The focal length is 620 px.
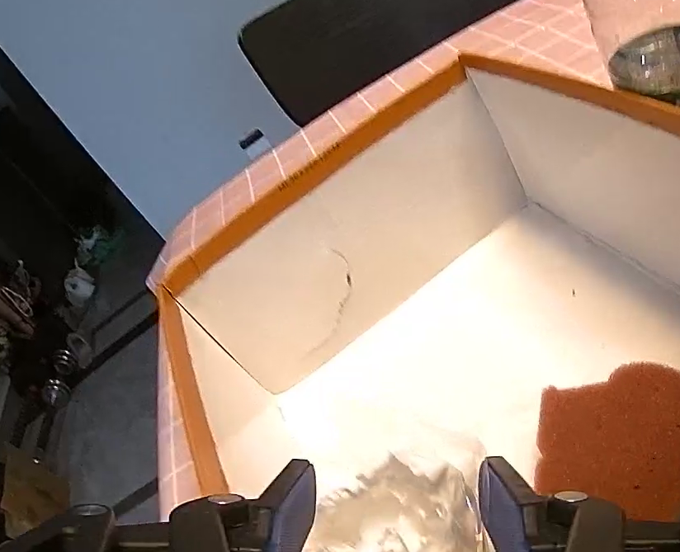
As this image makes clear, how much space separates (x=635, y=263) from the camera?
0.292 meters

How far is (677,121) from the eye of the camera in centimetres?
19.0

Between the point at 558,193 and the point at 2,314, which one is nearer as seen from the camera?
the point at 558,193

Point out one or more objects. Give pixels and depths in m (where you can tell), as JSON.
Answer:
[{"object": "sponge", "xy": [668, 426], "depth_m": 0.218}, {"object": "bag", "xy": [405, 533]}]

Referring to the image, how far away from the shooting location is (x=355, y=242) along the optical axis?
13.94 inches

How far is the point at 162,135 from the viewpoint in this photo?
1933mm

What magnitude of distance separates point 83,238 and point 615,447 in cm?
338.8

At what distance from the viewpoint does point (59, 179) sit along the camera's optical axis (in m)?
3.348

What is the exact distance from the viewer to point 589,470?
0.228 meters

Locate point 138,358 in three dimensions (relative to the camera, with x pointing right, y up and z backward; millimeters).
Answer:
(-749, -292, -2188)

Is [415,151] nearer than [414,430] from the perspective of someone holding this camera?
No

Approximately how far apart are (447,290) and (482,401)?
88 millimetres

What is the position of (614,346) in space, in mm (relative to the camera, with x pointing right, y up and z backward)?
(129, -32, -270)

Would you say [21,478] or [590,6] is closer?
[590,6]

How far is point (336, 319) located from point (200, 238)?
309 millimetres

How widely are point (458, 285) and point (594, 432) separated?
0.463 feet

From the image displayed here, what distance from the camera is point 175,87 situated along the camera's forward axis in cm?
185.9

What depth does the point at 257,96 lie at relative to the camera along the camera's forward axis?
193.7 cm
